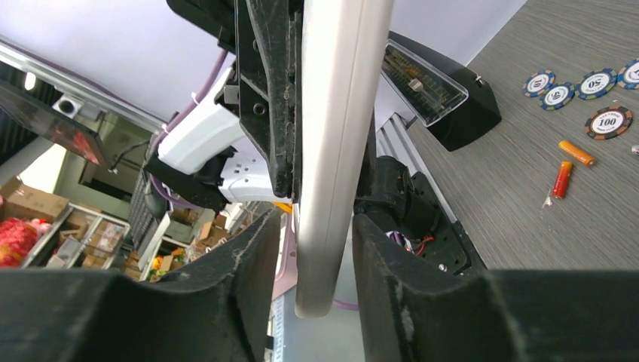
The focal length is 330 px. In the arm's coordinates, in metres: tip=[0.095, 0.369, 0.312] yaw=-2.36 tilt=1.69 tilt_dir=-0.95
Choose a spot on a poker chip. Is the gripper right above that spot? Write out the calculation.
Poker chip: at (609, 121)
Spot straight below the gripper: below the picture
Offset right in the picture ≈ 0.137 m
Offset up in the picture ≈ 0.203 m
Picture right, in the arm's axes = (cos(yaw), sin(yaw)) = (cos(-2.36), sin(-2.36)) = (-0.710, -0.704)
Picture up, in the arm's axes = (-sin(yaw), cos(yaw)) = (0.704, -0.710)
Move = offset right × picture right + offset up × picture up = 0.137 × (-0.710, -0.704) + 0.203 × (0.704, -0.710) = (0.046, -0.241) m
Goal = tip + move = (0.095, 0.369) + (0.046, -0.241) = (0.141, 0.128) m
Distance to move = √(0.046² + (-0.241)²) = 0.245 m
Lined up (within 0.02 m)? 0.245 ≥ 0.02, so no
